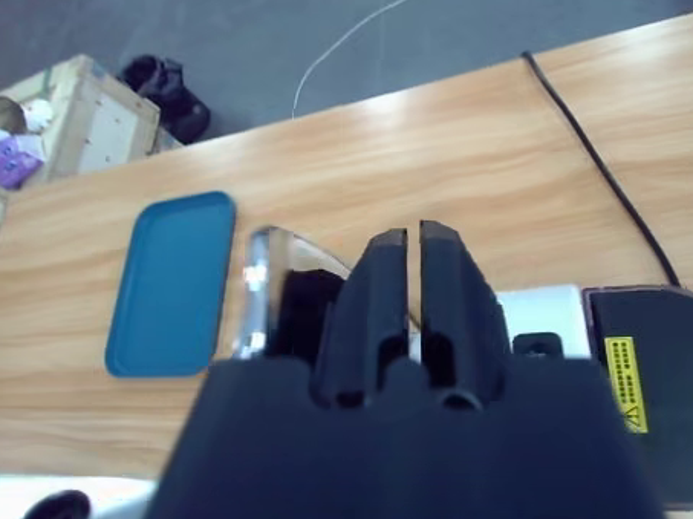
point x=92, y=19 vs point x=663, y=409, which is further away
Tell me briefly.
Point x=92, y=19 is the farther one.

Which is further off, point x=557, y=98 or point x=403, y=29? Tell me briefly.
Point x=403, y=29 is the more distant one.

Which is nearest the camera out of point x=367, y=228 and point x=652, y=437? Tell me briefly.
The nearer one is point x=652, y=437.

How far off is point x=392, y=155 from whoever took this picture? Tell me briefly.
It's roughly 0.526 metres from the lens.

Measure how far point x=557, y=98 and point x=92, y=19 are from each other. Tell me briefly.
The distance is about 3.091 metres.

